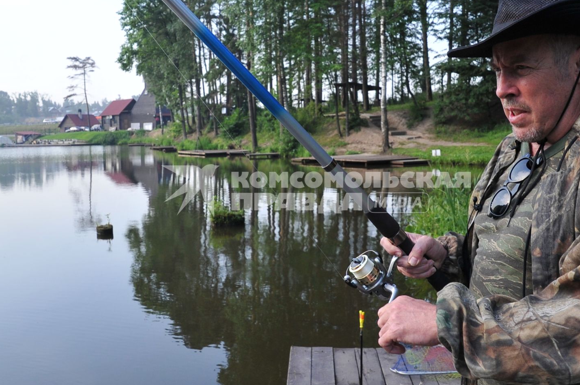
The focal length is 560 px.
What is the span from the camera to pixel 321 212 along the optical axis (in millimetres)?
12769

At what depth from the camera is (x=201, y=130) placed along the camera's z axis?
4505 centimetres

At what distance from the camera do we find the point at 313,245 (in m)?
9.75

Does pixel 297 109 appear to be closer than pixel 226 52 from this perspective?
No

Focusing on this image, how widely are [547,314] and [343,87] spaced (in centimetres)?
2990

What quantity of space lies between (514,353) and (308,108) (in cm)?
3222

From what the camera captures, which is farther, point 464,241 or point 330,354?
point 330,354

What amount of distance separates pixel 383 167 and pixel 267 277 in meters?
12.3

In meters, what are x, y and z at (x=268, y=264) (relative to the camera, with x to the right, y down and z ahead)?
(-0.34, 1.14, 8.87)

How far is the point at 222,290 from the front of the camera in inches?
306

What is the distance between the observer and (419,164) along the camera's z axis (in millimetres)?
19762

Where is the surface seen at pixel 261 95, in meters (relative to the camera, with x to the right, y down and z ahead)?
(-0.12, -0.40, 2.32)

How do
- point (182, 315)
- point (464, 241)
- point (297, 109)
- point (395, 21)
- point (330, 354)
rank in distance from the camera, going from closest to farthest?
point (464, 241)
point (330, 354)
point (182, 315)
point (395, 21)
point (297, 109)

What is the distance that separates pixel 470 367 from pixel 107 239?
35.6 ft

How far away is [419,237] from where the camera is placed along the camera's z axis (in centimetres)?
212

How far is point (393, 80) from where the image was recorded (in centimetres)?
4072

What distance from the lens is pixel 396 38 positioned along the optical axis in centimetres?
3120

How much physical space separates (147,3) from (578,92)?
37784 mm

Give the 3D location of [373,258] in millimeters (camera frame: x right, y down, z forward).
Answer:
(317, 251, 2097)

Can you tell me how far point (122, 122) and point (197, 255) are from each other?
71.3 meters

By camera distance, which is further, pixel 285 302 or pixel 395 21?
pixel 395 21

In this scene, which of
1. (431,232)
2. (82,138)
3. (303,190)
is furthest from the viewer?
(82,138)

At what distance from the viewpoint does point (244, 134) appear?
3726cm
